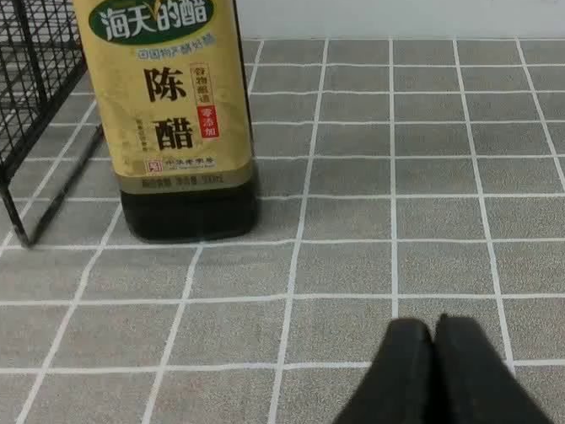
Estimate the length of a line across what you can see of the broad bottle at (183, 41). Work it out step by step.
Real size ≈ 6.3 cm
Opposite edges: (86, 54), (239, 35)
Size in the image = √((239 - 86)² + (54 - 35)²) = 154 px
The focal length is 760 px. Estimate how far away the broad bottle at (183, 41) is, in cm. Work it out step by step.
Depth = focal length × real size / size in the image = 760 × 6.3 / 154 = 31.1 cm
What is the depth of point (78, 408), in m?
0.312
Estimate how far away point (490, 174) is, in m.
0.444
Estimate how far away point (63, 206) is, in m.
0.413
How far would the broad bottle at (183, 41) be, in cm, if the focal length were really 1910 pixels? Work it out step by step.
Depth = focal length × real size / size in the image = 1910 × 6.3 / 154 = 78.1 cm
